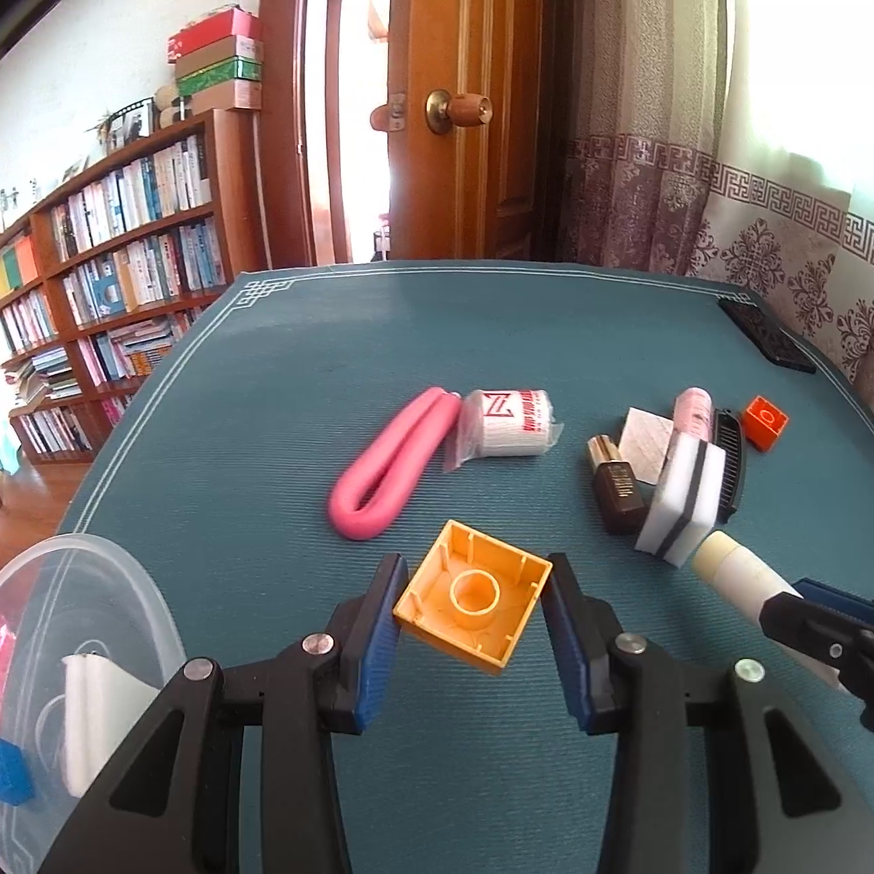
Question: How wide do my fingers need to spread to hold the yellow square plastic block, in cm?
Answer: 3.1 cm.

